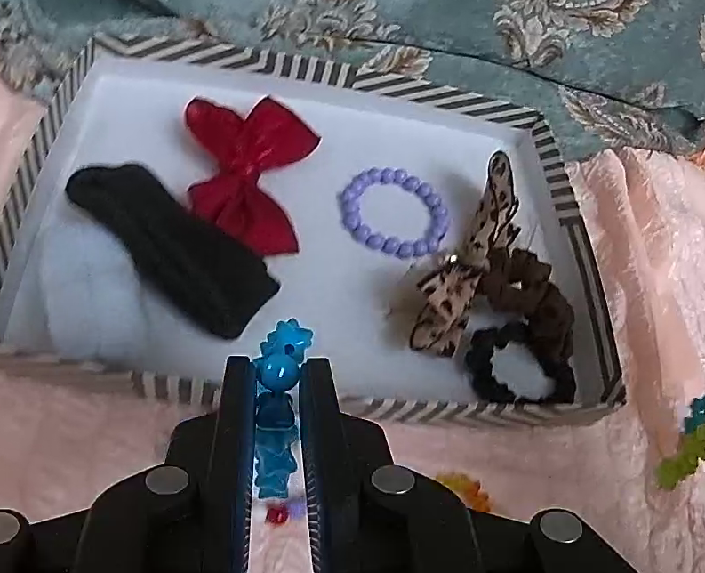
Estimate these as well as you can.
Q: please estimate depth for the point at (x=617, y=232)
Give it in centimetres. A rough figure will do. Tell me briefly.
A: The point at (x=617, y=232) appears at a camera distance of 36 cm.
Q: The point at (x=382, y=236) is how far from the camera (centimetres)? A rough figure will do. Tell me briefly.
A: From where the picture was taken, the point at (x=382, y=236) is about 31 cm away.
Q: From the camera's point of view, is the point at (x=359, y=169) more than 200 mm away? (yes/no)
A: yes
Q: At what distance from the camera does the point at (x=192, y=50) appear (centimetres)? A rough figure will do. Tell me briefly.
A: The camera is separated from the point at (x=192, y=50) by 32 cm.
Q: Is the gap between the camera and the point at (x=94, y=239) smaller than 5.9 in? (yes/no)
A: no
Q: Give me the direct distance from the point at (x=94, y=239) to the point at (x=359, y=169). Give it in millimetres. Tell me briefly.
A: The real-world distance between the point at (x=94, y=239) and the point at (x=359, y=169) is approximately 177 mm.
